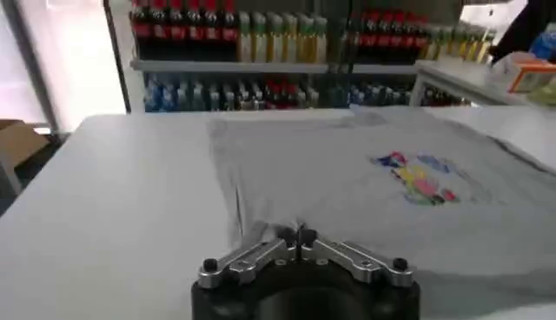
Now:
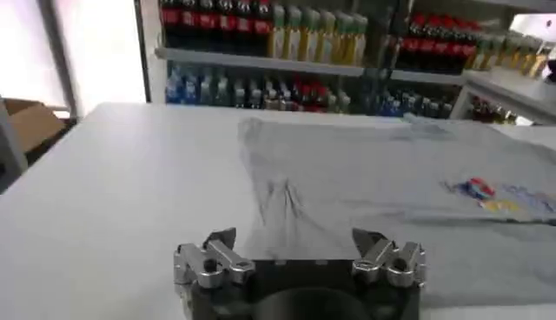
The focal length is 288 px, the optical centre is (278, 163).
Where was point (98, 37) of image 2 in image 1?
[73, 53]
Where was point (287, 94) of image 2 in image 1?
[260, 94]
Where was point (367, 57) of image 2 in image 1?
[330, 55]
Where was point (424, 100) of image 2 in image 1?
[387, 90]
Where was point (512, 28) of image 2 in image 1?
[461, 18]
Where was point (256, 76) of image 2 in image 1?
[230, 80]
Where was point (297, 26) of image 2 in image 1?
[263, 31]
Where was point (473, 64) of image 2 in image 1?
[427, 54]
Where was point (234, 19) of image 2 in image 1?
[203, 29]
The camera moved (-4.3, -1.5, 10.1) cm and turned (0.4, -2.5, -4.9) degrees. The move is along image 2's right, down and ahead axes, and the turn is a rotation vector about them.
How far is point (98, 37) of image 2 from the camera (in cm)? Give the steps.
In image 1: (73, 53)
Lens distortion: small
With the camera's turn undone = (73, 53) rotated by (-0.4, 2.5, 4.9) degrees = (101, 42)
Disparity in y = 42 - 37 = 5 px, too small to triangulate
Depth by eye ≈ 163.4 cm
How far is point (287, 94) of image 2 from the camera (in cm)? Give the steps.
In image 1: (260, 94)
Lens distortion: small
With the camera's turn undone = (260, 94) rotated by (-0.4, 2.5, 4.9) degrees = (278, 95)
Disparity in x = 278 - 287 = -9 px, too small to triangulate
Depth by eye ≈ 131.5 cm
